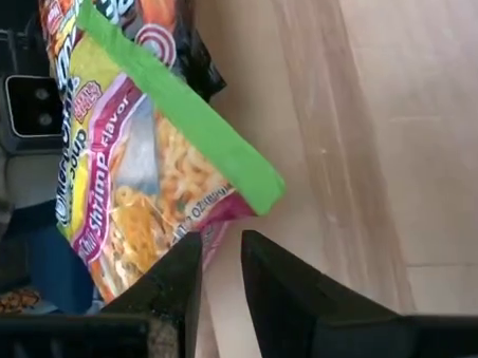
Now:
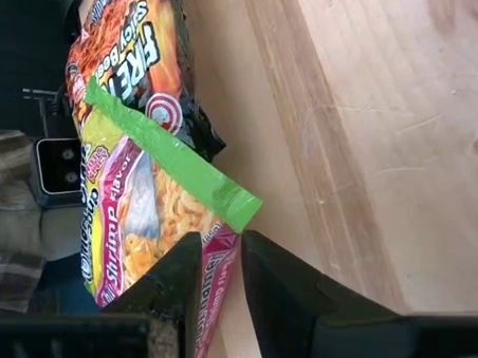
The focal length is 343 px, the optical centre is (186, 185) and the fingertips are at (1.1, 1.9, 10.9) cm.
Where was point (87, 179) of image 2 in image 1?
[73, 117]
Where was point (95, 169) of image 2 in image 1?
[84, 108]
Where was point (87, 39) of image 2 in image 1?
out of view
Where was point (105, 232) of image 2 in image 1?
[91, 179]
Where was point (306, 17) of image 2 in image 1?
out of view
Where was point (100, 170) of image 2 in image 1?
[91, 110]
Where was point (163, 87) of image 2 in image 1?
[155, 17]
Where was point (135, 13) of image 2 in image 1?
out of view
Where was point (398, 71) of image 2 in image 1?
[427, 7]
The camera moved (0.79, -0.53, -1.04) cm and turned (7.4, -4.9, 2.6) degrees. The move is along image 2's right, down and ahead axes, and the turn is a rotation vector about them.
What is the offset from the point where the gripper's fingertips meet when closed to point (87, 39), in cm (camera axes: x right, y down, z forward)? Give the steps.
Same point in image 1: out of view, so can't triangulate
Depth by eye ≈ 18.9 cm
Right of the camera = (x − centre x) × depth ÷ focal length = (87 − 186) × 18.9 ÷ 343 = -5.5 cm
Down from the camera = (y − centre y) × depth ÷ focal length = (39 − 185) × 18.9 ÷ 343 = -8.0 cm
From the fingertips = (right, down, depth) − fingertips = (-5.5, -8.0, 18.9) − (1.1, 1.9, 10.9) = (-6.6, -9.9, 8.0) cm
Between the fingers? no
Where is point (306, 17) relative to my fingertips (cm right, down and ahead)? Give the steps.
Same point in image 1: out of view, so can't triangulate
Depth by eye ≈ 12.6 cm
Right of the camera = (x − centre x) × depth ÷ focal length = (306 − 186) × 12.6 ÷ 343 = 4.4 cm
Down from the camera = (y − centre y) × depth ÷ focal length = (17 − 185) × 12.6 ÷ 343 = -6.2 cm
From the fingertips = (right, down, depth) − fingertips = (4.4, -6.2, 12.6) − (1.1, 1.9, 10.9) = (3.3, -8.1, 1.7) cm
Between the fingers? no
